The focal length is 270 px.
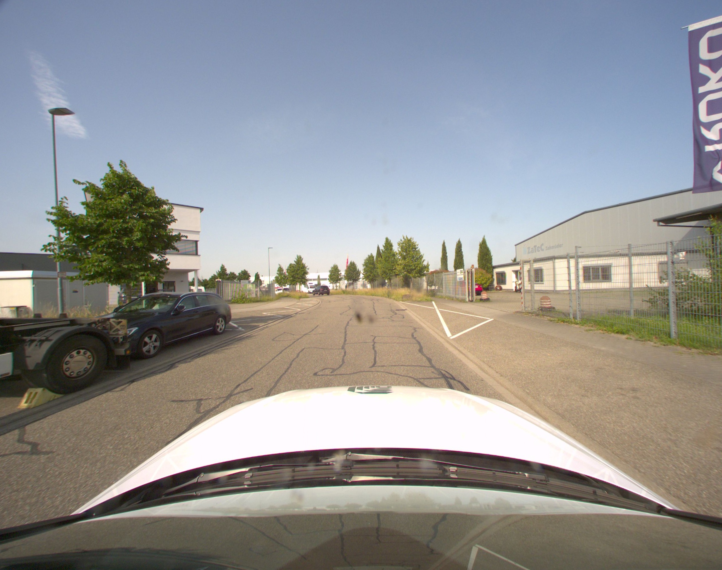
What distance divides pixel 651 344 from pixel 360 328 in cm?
702

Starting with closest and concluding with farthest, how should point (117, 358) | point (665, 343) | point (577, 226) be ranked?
point (117, 358), point (665, 343), point (577, 226)

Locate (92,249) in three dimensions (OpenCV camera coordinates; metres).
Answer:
(-8.65, -1.05, 8.54)

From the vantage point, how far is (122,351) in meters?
5.23

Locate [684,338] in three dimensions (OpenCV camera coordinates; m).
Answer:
(6.26, 1.07, 5.31)

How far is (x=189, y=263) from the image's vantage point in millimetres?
28259

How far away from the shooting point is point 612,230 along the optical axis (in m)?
30.2

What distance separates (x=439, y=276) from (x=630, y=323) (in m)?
17.1

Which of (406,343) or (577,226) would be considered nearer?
(406,343)

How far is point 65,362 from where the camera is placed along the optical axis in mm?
4151

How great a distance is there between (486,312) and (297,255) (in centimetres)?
3037

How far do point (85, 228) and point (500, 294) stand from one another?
25.7 m

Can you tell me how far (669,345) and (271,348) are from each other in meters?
8.52

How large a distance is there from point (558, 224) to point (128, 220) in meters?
46.9

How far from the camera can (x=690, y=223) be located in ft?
75.1

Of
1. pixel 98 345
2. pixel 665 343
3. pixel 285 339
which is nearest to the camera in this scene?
pixel 98 345

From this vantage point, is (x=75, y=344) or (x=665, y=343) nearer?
(x=75, y=344)

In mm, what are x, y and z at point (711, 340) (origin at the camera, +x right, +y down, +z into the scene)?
(6407, 1044, 5008)

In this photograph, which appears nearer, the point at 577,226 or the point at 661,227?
the point at 661,227

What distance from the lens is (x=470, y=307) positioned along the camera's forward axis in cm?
1408

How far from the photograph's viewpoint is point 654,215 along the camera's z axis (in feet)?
84.5

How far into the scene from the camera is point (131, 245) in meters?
8.49

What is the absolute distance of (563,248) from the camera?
3810 cm
